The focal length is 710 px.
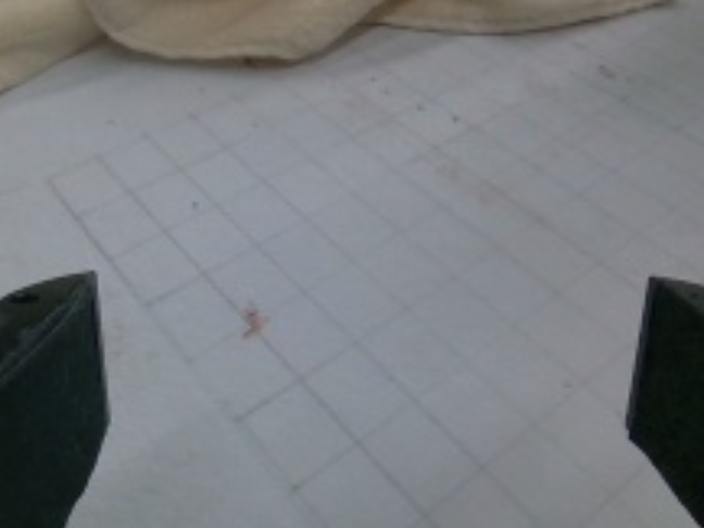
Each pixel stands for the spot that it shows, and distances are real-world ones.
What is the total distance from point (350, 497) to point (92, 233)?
0.390 feet

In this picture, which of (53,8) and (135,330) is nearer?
(135,330)

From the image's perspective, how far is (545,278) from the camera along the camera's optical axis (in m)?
0.219

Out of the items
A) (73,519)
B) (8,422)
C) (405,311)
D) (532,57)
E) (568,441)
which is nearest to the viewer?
(8,422)

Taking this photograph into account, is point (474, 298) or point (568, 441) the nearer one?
point (568, 441)

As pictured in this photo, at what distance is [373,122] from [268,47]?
2.25 inches

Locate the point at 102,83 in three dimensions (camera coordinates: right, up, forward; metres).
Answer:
(-0.100, 0.073, 0.279)

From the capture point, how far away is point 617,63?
303 millimetres

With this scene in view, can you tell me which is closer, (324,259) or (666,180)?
(324,259)

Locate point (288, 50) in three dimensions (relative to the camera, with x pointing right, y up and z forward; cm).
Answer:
(-2.6, 8.7, 28.9)

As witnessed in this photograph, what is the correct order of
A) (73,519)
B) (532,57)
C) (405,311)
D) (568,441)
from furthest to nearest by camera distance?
(532,57) → (405,311) → (568,441) → (73,519)

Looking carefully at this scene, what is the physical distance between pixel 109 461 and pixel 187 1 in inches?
7.93

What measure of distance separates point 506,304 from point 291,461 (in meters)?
0.080

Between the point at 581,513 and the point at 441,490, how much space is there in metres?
0.033

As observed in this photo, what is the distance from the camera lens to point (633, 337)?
206 millimetres

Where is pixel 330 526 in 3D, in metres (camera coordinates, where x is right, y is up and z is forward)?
(-0.005, -0.061, 0.162)

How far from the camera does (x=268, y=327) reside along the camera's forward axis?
201 mm

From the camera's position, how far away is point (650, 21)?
0.330 m

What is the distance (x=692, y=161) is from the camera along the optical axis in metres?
0.262

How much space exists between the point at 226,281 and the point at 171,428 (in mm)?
51

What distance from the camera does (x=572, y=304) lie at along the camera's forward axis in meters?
0.213

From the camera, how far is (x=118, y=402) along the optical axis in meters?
0.181

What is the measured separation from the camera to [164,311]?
7.96 inches
